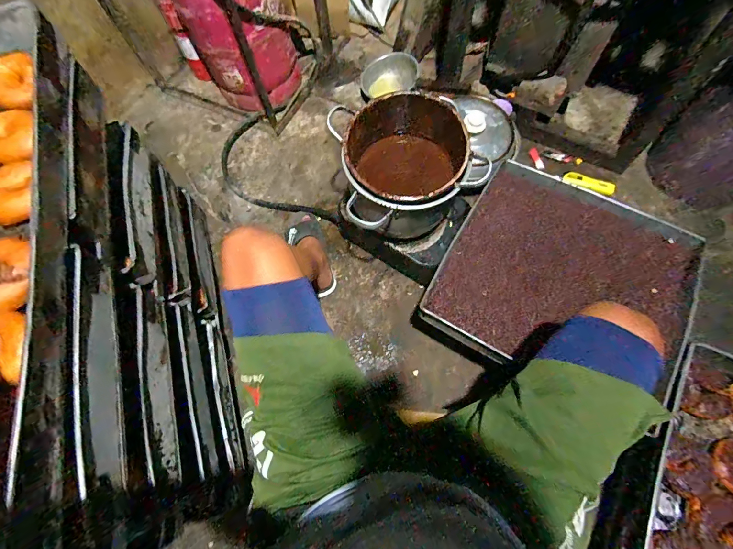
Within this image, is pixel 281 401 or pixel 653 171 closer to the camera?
pixel 281 401

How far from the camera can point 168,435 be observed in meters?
0.529

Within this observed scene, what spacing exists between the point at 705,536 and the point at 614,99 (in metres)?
1.169

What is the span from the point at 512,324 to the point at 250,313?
1.701ft

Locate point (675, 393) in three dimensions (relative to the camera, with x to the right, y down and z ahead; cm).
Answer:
(57.4, 22.1, 64.5)

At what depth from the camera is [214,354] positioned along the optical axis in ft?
2.603

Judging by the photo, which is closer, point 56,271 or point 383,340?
point 56,271

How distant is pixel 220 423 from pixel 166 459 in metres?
0.210

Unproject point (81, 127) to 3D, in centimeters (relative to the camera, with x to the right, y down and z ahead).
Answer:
(-45.6, -23.5, 55.7)

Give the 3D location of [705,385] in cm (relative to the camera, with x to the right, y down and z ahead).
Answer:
(63.5, 20.7, 65.2)

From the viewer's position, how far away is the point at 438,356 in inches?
34.54

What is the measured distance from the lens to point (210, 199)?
3.594 ft

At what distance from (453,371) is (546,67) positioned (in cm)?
93.9

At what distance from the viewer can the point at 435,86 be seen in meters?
1.119

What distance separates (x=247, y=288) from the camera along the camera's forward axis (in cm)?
46.8

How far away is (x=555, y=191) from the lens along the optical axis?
83.4 cm

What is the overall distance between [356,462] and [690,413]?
2.128 feet

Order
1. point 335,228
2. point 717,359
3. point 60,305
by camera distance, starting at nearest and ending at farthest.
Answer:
point 60,305
point 717,359
point 335,228

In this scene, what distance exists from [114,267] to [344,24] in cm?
125.0

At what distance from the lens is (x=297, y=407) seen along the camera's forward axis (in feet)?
1.512

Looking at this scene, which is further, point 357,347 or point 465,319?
point 357,347

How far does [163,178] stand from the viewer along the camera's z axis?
80.1cm

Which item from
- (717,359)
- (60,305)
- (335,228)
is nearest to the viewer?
(60,305)
